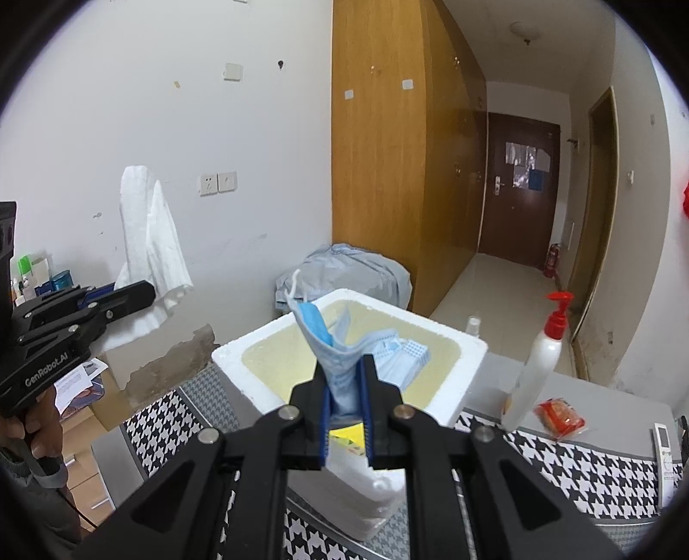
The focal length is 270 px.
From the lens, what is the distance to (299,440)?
0.224ft

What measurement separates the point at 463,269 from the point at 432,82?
2.135 m

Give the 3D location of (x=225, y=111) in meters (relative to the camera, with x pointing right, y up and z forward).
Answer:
(-0.504, 0.765, 0.832)

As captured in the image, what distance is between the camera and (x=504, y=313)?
1985mm

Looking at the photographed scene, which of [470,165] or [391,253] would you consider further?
[470,165]

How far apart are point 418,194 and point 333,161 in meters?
0.565

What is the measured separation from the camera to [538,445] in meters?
0.242

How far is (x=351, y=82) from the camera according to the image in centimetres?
115.3

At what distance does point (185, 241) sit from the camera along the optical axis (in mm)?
907

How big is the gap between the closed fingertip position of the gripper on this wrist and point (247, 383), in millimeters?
86

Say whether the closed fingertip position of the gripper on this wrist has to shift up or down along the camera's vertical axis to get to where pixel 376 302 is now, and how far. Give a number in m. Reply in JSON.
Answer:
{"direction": "up", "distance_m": 0.026}

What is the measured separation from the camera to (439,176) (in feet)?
4.500

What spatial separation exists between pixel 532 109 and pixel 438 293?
2.962m

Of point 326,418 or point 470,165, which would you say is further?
point 470,165

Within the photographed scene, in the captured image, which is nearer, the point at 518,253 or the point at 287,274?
the point at 287,274

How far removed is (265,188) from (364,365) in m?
1.236

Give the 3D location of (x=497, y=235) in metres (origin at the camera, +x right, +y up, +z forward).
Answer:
(2.127, 0.796, 3.178)

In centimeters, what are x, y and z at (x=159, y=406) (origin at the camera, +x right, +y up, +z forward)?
(-29.1, -17.8, 31.0)

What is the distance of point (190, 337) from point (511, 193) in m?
3.759

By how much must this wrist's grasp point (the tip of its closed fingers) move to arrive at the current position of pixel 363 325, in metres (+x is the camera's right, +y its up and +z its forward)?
(0.020, 0.001, 0.161)

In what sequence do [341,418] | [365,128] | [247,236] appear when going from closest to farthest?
[341,418], [247,236], [365,128]

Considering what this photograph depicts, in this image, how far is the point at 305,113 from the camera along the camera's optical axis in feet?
3.838

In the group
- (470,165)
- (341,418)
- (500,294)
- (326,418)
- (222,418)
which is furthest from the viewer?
(500,294)

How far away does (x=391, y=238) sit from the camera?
1.432 meters

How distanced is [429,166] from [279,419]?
1.405 m

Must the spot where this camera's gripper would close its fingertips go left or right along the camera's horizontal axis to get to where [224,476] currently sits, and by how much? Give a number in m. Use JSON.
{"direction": "left", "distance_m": 0.035}

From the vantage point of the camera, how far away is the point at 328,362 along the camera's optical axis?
0.354 feet
